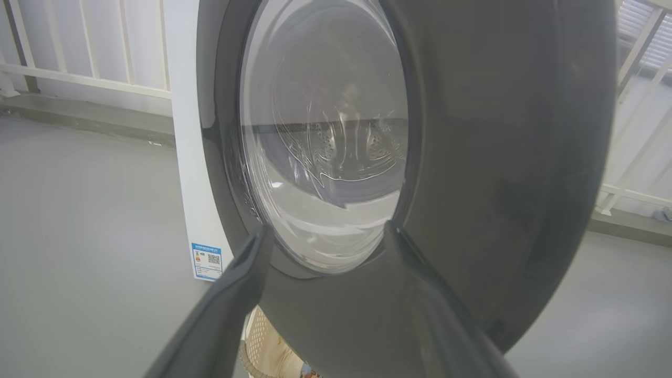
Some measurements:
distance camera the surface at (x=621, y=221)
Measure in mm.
1411 millimeters.
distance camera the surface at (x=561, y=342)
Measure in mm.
695 millimeters.
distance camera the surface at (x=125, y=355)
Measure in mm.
475 millimeters.
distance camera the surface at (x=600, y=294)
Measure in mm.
916 millimeters.
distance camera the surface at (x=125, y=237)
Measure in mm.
735 millimeters.
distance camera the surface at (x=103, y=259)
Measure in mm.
653 millimeters.
